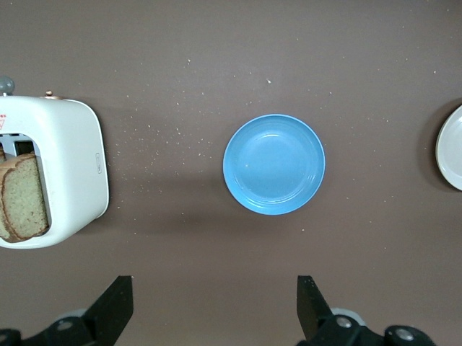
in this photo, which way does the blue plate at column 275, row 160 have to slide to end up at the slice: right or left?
left
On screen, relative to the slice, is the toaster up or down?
up
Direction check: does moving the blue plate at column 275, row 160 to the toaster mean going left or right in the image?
left
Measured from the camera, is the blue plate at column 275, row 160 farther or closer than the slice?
farther
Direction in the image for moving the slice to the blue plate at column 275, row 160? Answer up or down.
up
